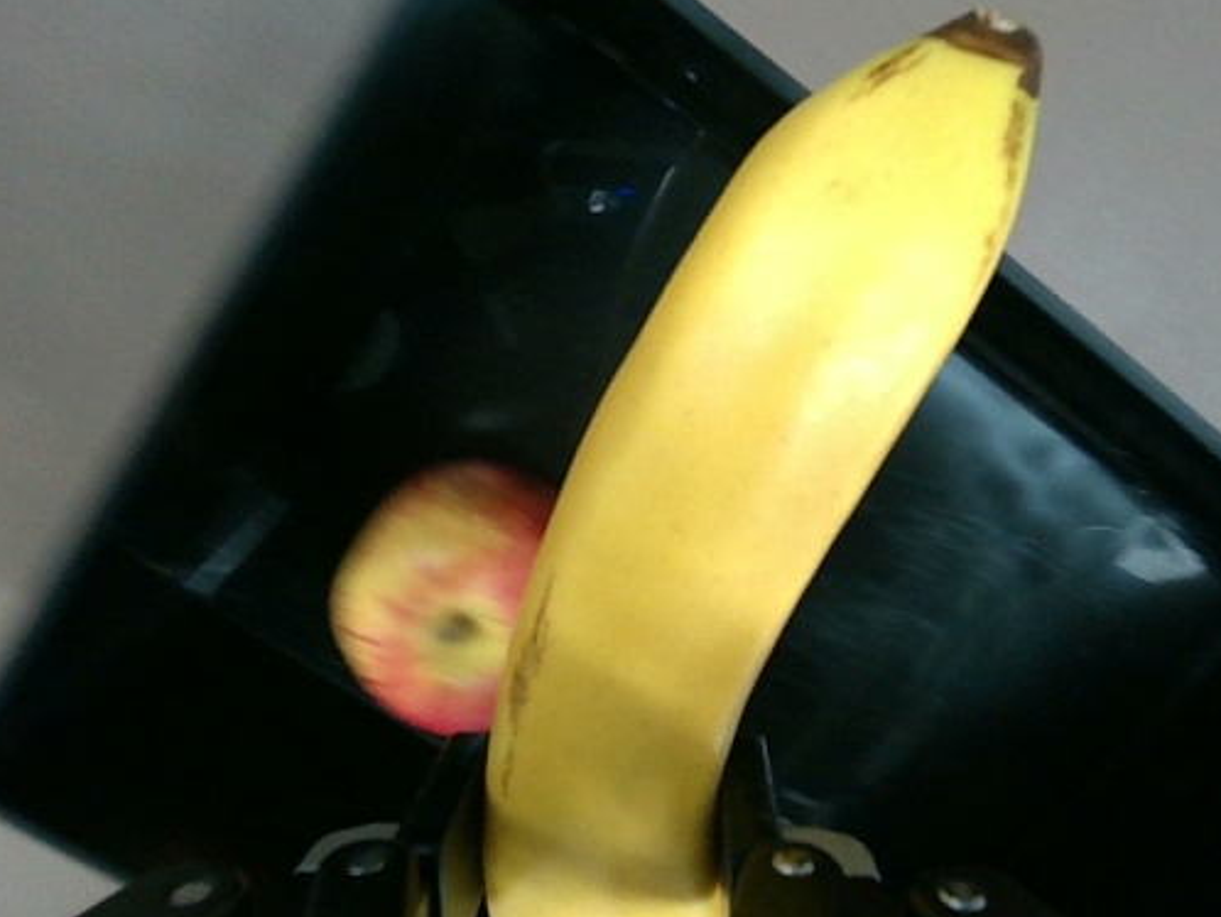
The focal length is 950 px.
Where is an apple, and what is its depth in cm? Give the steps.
Pixel: (427, 587)
Opposite edges: (394, 714), (466, 462)
Size in pixels = sqrt((466 - 394)^2 + (714 - 462)^2) = 262 px
Physical size: about 7.2 cm
Depth = focal length * physical size / size in pixels = 950 * 7.2 / 262 = 26.1 cm
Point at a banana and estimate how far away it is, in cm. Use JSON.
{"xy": [815, 305], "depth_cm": 11.6}
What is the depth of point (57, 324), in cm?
29.2
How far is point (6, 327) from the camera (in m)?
0.292
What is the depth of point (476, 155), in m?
0.275
